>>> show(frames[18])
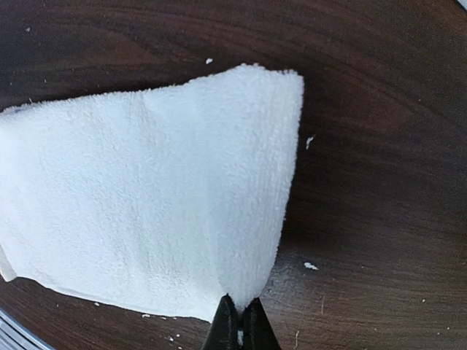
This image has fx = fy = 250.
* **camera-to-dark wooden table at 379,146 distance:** 120 millimeters
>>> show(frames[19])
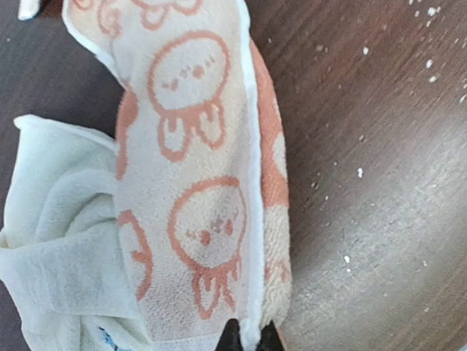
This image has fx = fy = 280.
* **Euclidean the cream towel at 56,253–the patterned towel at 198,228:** 115 millimeters
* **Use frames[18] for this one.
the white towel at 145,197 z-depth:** 124 millimeters
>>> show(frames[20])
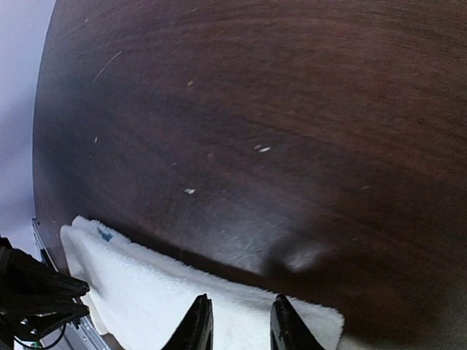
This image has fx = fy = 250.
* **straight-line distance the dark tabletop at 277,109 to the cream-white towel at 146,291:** 136 millimeters
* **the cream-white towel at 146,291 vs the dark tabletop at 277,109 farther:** the cream-white towel
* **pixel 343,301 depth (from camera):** 85 millimeters
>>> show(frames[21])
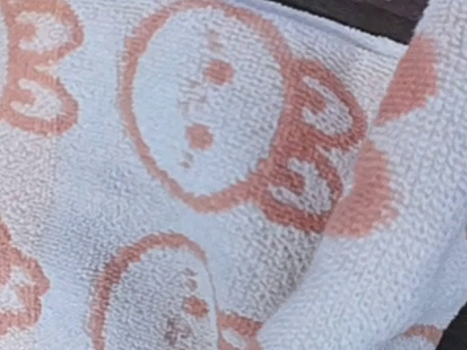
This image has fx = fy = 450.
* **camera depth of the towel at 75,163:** 112 millimeters
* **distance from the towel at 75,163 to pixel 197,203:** 35 millimeters
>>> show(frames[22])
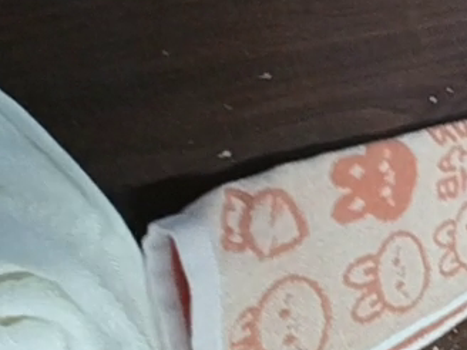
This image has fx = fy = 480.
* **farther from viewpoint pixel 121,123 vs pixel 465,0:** pixel 465,0
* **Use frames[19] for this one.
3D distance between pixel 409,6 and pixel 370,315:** 198 millimeters
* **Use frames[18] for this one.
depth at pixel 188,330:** 139 millimeters
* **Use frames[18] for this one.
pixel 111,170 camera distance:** 124 millimeters
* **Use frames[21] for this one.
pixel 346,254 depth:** 72 millimeters
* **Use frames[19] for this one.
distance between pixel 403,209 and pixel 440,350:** 113 millimeters
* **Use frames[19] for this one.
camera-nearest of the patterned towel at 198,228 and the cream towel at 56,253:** the patterned towel
